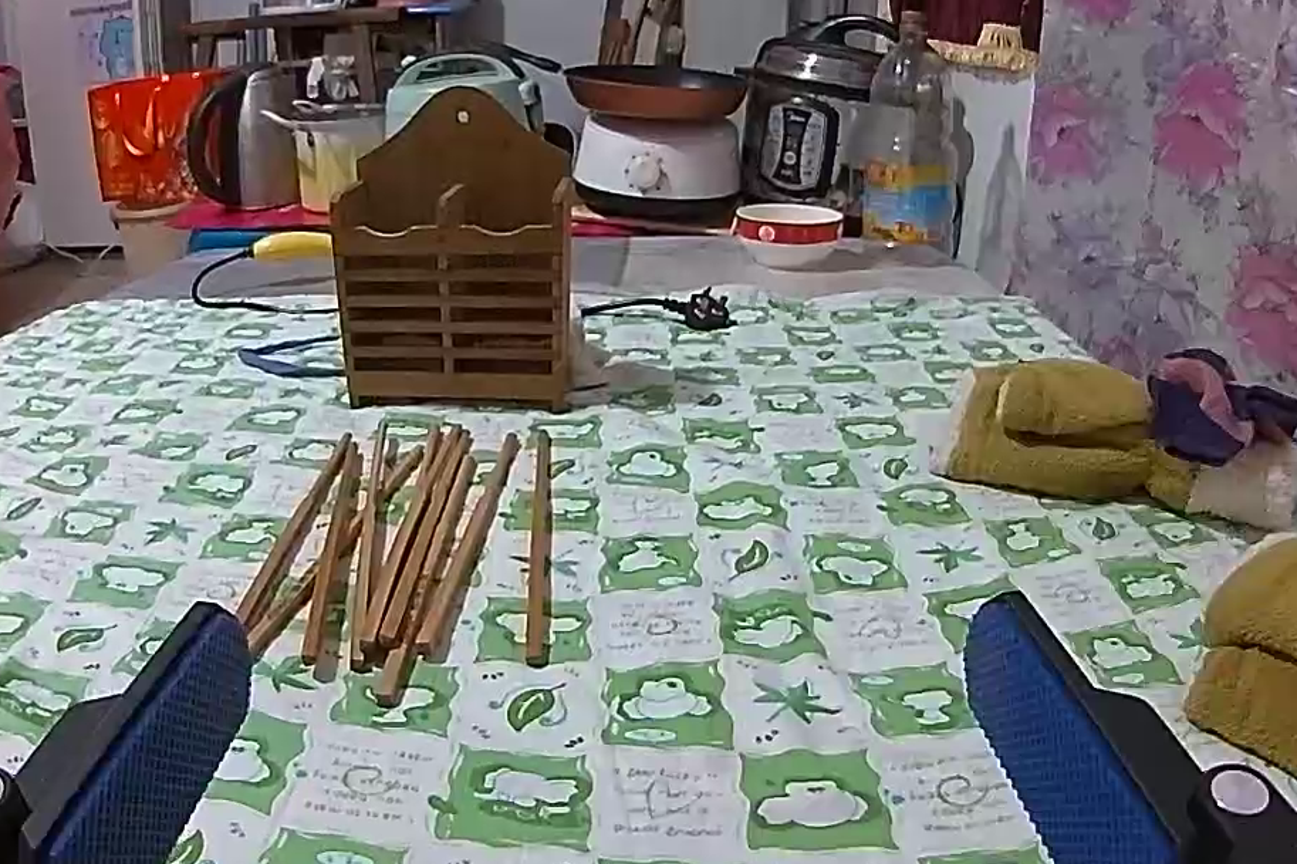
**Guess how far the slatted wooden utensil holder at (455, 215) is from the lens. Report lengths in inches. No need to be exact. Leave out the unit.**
21

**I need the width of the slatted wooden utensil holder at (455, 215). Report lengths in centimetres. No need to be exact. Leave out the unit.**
14

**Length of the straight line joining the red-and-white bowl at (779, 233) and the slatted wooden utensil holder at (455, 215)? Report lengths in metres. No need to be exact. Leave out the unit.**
0.47

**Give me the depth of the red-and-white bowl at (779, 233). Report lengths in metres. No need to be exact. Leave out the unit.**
0.91

